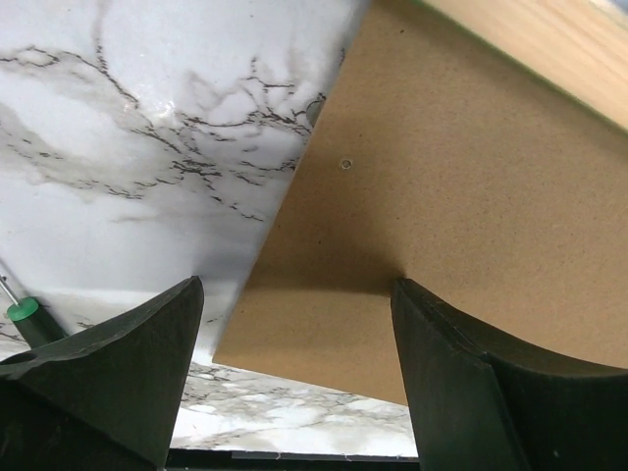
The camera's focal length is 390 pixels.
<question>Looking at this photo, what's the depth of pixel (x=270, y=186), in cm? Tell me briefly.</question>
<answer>The distance between the lens and pixel (x=270, y=186) is 12.7 cm.</answer>
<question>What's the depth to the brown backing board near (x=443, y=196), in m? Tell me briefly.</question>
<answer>The brown backing board near (x=443, y=196) sits 0.130 m from the camera.</answer>
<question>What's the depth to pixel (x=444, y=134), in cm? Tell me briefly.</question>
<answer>Relative to the camera, pixel (x=444, y=134) sits at a depth of 11.7 cm.</answer>
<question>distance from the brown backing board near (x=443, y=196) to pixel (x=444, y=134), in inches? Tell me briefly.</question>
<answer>The distance of the brown backing board near (x=443, y=196) from pixel (x=444, y=134) is about 0.9 in.</answer>
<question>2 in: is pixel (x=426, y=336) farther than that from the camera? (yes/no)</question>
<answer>Yes.</answer>
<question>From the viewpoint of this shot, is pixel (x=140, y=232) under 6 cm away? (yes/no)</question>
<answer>No.</answer>
